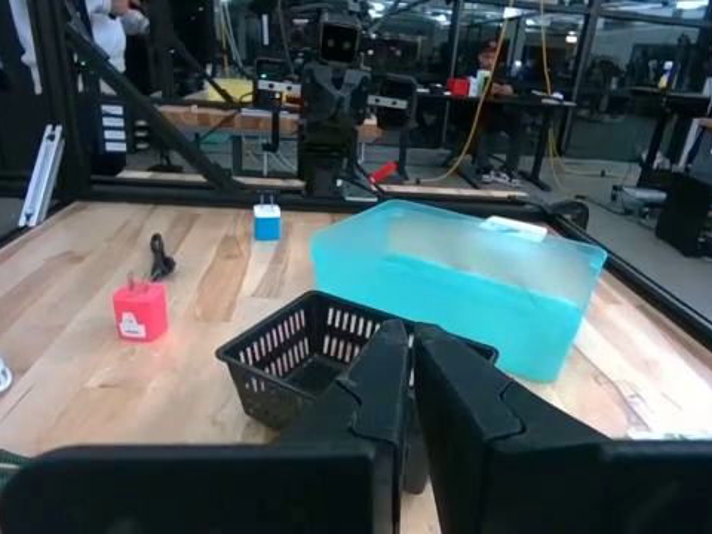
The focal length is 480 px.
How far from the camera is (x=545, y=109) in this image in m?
4.57

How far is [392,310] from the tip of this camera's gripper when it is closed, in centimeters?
33.2

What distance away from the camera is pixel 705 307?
258.3cm

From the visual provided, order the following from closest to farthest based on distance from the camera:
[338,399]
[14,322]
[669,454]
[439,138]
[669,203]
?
[669,454] < [338,399] < [14,322] < [669,203] < [439,138]

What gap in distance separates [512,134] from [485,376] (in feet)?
16.60

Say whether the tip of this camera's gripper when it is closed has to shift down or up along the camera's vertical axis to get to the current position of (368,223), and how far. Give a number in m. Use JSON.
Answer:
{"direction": "up", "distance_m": 0.068}

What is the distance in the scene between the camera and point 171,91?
183.0 centimetres

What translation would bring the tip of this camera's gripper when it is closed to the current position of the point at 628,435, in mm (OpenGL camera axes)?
(179, -101, -225)

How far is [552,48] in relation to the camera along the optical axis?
14.667 feet

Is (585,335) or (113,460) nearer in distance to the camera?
(113,460)

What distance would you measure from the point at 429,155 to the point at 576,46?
168.0cm

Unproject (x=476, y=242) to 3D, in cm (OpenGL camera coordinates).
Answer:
(14.2, 2.9, -56.2)

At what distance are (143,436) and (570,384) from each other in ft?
1.04

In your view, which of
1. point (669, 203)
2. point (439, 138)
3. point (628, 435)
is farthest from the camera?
point (439, 138)

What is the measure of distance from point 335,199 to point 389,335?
666 millimetres

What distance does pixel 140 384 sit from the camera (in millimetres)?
355

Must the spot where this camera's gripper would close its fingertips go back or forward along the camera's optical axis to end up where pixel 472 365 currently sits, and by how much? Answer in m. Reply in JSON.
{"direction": "back", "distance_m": 0.028}

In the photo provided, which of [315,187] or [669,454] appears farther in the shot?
[315,187]

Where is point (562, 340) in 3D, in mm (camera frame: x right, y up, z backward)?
(156, -55, -357)

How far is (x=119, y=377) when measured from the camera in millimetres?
361

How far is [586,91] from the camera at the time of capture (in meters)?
4.51

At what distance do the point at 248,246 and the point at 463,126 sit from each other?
4578 millimetres

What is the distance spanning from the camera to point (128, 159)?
183.3 cm

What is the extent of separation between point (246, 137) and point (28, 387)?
160.5 centimetres

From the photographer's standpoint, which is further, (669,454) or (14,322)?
(14,322)

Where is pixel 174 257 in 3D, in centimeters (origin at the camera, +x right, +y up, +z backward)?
(-20.8, 1.1, -55.9)

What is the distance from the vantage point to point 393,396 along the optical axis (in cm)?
7.0
